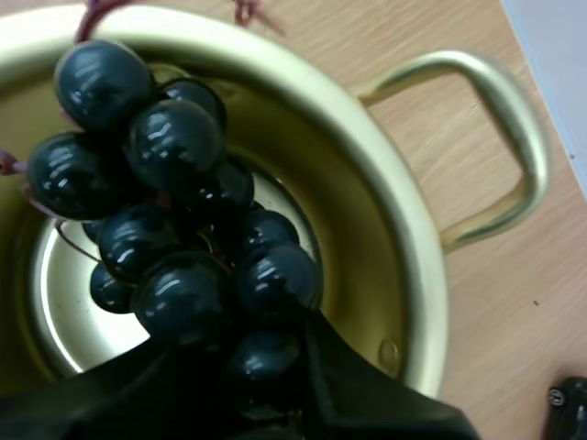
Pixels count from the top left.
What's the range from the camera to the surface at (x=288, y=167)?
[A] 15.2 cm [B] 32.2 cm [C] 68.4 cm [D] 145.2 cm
A
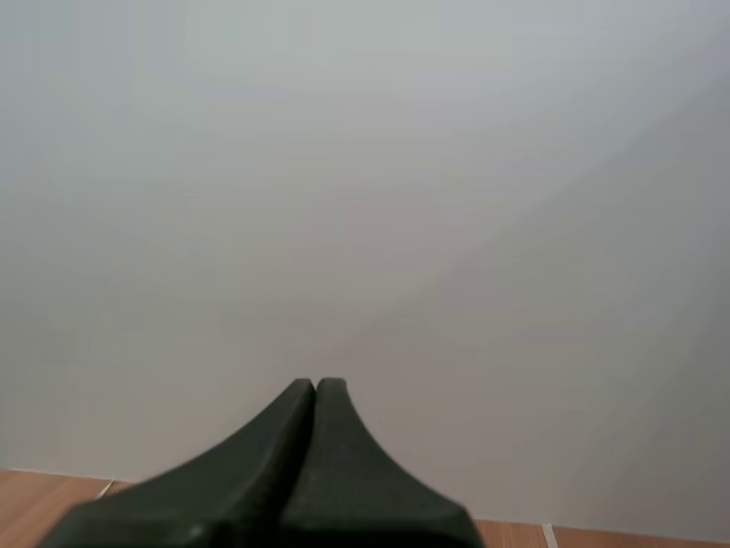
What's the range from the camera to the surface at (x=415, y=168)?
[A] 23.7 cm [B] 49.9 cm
B
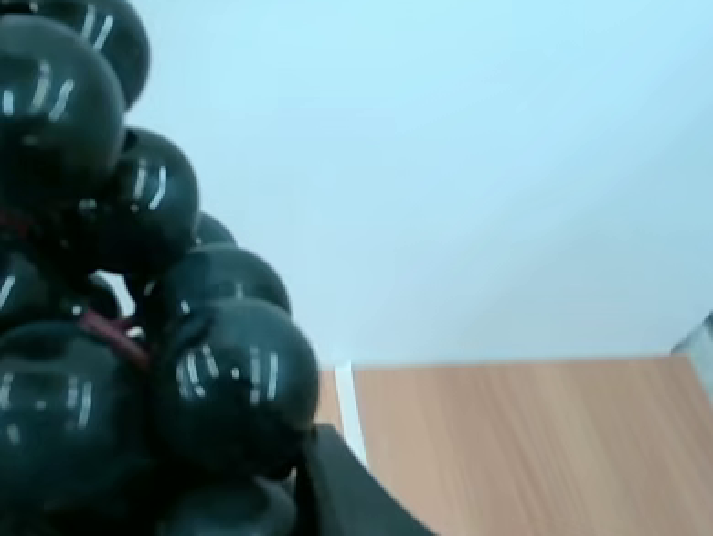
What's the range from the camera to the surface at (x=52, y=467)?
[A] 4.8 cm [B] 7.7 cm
B
